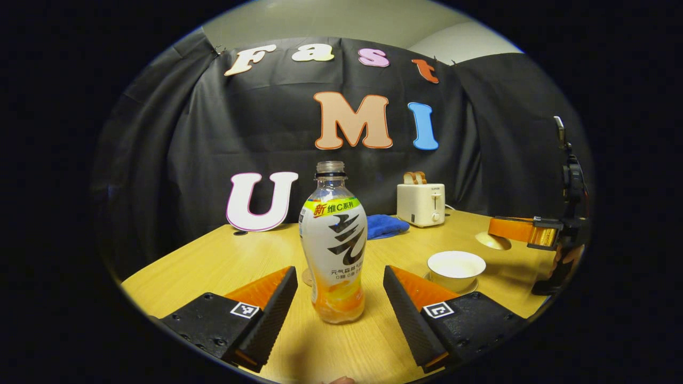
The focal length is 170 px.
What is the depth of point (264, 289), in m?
0.09
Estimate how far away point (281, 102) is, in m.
0.62
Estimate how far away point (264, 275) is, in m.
0.26
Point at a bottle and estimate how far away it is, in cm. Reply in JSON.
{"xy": [333, 220], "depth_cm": 12.4}
